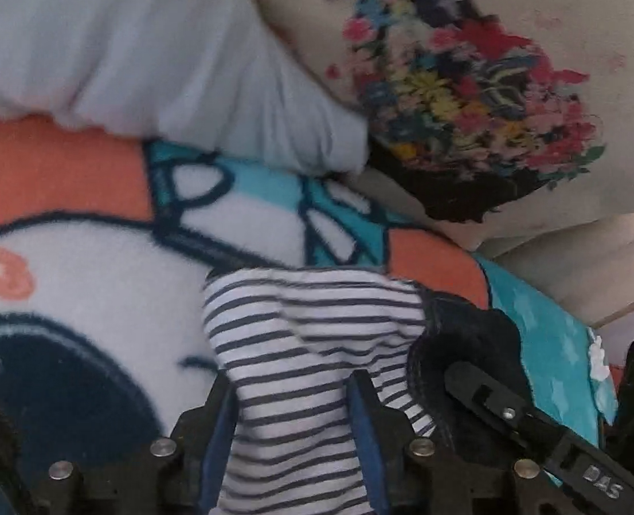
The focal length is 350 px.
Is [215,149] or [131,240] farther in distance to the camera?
[215,149]

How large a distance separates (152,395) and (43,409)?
4.6cm

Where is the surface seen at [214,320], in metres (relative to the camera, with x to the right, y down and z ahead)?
(-0.035, 0.021, 0.114)

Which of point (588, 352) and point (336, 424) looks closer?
point (336, 424)

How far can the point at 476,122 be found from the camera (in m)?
0.163

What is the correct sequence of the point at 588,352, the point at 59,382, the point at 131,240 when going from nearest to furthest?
the point at 59,382
the point at 131,240
the point at 588,352

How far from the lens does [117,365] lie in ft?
0.392

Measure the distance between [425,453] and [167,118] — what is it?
0.178m

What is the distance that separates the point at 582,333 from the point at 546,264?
24.6 cm

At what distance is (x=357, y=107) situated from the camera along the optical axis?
7.29 inches

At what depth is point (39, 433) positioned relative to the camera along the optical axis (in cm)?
8.6

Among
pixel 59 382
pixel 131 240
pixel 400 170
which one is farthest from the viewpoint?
pixel 400 170

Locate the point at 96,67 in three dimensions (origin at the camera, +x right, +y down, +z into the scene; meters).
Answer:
(-0.092, -0.085, 0.113)

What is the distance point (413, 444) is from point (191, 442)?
0.055 meters

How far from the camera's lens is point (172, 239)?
16.4 centimetres

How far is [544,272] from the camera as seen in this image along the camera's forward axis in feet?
1.313

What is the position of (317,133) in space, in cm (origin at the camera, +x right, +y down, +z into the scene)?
(0.1, -7.3, 19.9)

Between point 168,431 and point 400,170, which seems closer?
point 168,431

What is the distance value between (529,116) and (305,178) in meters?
0.149

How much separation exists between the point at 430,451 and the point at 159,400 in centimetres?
10.4

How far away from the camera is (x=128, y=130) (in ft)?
0.541

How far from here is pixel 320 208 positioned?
0.229 m

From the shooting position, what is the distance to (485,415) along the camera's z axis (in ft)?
0.436
